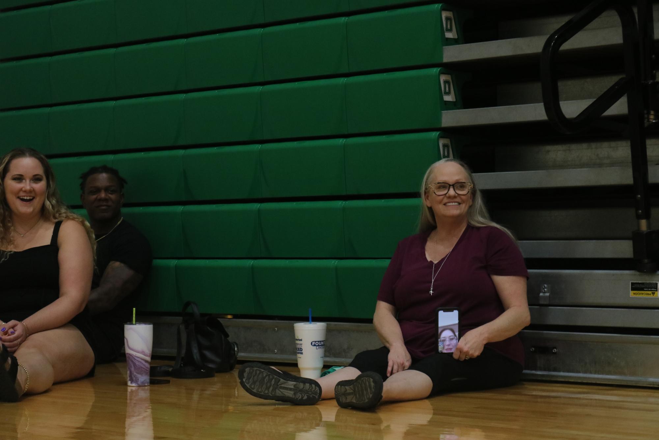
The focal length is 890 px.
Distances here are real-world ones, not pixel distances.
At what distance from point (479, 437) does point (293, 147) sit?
2357mm

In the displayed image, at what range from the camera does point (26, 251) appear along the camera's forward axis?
167 inches

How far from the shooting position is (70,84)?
566 cm

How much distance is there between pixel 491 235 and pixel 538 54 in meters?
0.99

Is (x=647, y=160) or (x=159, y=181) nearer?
(x=647, y=160)

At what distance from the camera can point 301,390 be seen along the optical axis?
3.45 meters

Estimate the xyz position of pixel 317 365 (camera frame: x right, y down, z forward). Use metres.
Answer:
(-0.05, 0.65, 3.99)

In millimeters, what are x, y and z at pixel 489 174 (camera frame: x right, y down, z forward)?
(782, -221, 4336)

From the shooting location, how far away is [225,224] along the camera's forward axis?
5.07 meters

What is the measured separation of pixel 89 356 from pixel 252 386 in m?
1.27

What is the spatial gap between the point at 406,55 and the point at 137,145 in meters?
1.85

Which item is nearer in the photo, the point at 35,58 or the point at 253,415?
the point at 253,415

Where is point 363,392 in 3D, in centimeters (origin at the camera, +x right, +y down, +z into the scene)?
(12, 63, 327)

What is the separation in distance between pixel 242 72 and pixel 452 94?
4.17ft

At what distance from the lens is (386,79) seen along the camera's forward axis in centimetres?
453

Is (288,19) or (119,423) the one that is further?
(288,19)

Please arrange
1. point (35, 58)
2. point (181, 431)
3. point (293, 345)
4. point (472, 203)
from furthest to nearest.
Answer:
point (35, 58) → point (293, 345) → point (472, 203) → point (181, 431)

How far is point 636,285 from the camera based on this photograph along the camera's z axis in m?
3.96

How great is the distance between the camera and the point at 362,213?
4598 mm

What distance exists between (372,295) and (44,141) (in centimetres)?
257

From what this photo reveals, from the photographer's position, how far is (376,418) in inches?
126

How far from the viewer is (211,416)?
3361 mm

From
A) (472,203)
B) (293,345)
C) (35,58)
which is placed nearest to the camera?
(472,203)
